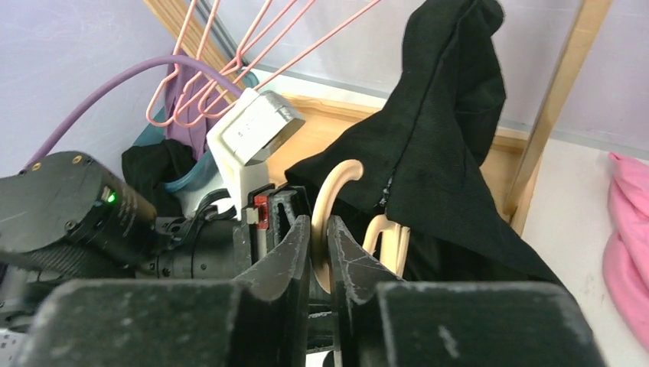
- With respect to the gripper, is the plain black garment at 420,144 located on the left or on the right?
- right
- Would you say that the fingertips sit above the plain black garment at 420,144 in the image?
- no
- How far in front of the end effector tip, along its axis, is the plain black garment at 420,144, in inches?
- 2.8 inches
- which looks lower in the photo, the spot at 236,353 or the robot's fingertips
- the spot at 236,353
